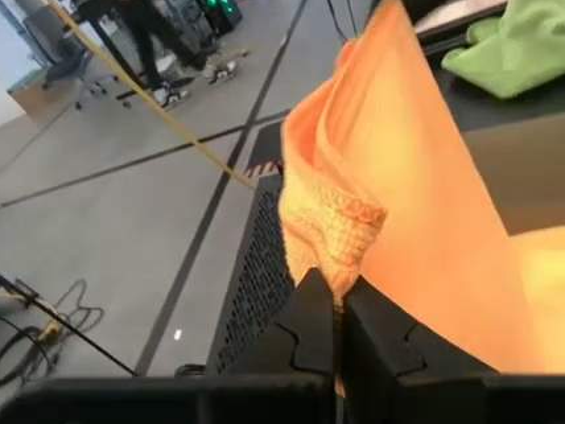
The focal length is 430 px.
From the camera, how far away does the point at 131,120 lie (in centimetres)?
384.8

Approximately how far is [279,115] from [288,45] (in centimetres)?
116.5

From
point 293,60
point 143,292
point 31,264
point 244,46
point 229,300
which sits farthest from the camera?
point 244,46

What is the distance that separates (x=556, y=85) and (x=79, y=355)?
1.956 meters

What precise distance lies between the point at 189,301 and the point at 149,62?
3076 mm

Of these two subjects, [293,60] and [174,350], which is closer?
[174,350]

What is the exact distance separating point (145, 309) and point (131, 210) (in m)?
0.932

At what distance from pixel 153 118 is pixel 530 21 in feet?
11.690

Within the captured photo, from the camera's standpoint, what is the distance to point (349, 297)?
87 mm

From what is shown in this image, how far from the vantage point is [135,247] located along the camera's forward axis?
229.8 centimetres

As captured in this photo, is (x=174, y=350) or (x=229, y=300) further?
(x=174, y=350)

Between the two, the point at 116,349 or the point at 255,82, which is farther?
the point at 255,82

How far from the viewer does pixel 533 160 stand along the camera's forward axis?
0.273 m

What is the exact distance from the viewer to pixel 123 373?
162.6cm

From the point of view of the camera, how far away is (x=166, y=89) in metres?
4.054

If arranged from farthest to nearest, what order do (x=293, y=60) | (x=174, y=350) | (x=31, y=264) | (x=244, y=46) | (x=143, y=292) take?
(x=244, y=46)
(x=293, y=60)
(x=31, y=264)
(x=143, y=292)
(x=174, y=350)

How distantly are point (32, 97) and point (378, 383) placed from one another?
6347 millimetres

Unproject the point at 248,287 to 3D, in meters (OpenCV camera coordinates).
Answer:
(-0.063, 0.142, 0.805)

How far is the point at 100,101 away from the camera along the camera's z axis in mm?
4852

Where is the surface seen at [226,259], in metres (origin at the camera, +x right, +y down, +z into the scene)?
(-0.245, 0.209, 1.879)

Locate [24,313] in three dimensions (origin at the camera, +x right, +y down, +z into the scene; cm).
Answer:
(-135.9, 53.6, 225.9)

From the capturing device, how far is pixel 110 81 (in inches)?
189.61

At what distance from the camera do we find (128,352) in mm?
1723
